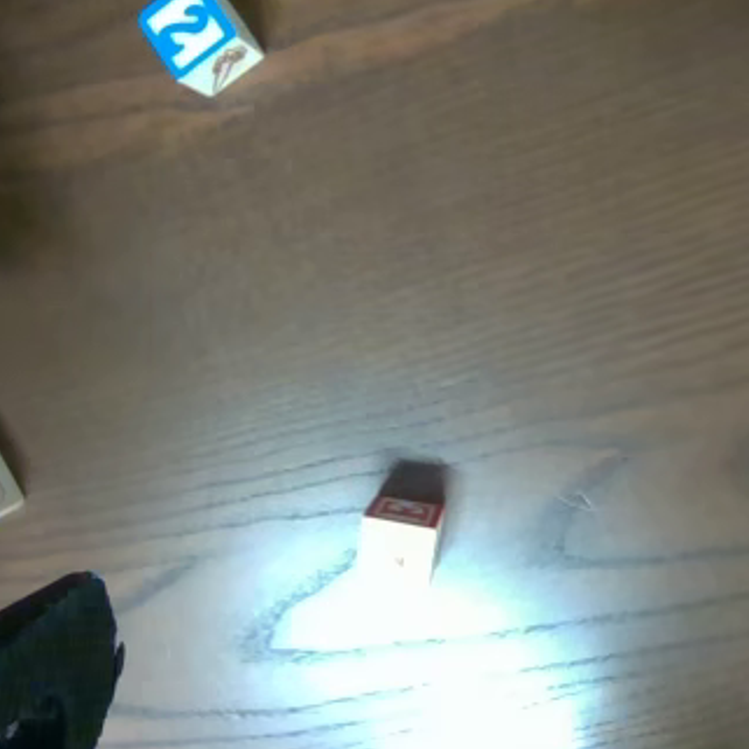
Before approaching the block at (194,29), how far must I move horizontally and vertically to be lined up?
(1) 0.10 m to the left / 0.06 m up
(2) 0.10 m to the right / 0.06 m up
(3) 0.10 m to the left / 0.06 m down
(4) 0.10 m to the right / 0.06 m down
1
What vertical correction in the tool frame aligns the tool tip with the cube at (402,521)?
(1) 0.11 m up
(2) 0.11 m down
2
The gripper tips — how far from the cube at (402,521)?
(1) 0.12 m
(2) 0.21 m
2
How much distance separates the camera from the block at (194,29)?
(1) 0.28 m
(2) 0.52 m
1
